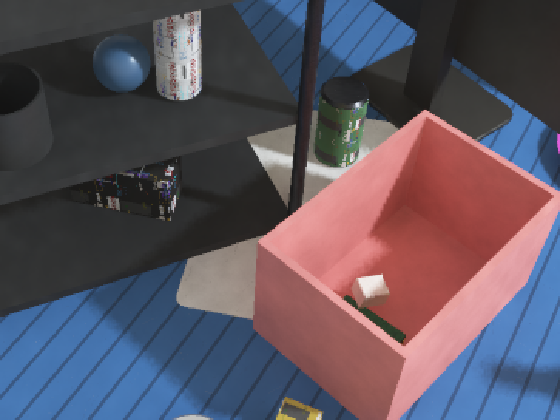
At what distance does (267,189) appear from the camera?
1173mm

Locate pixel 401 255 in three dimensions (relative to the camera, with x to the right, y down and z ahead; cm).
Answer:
(16.0, 5.9, 112.5)

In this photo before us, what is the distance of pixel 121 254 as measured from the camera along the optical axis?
1.088m

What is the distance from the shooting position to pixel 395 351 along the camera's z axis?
83.7cm

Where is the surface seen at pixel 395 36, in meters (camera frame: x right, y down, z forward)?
(0.195, -0.293, 1.433)

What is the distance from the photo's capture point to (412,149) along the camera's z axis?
1083mm

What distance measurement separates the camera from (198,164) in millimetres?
1196

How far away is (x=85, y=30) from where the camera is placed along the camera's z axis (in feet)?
2.561

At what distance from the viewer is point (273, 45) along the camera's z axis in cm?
140.0

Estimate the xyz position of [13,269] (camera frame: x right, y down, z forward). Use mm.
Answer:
(-334, 74, 1063)

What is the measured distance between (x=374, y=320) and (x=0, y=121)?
481mm

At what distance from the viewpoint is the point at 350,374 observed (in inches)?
36.56

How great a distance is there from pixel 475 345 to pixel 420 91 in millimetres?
419

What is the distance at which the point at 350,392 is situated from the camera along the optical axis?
0.952 metres
